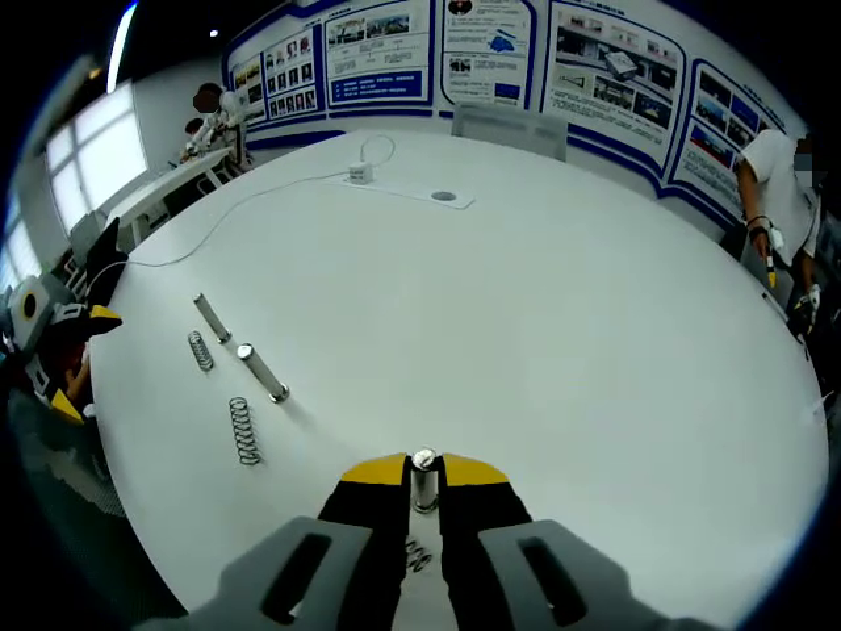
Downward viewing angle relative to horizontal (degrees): 47°
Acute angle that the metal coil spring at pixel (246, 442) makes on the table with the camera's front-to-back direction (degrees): 29°
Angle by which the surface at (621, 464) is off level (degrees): 0°
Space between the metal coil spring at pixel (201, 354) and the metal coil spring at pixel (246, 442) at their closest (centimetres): 5 centimetres
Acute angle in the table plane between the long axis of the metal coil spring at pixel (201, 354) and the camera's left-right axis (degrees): 37°
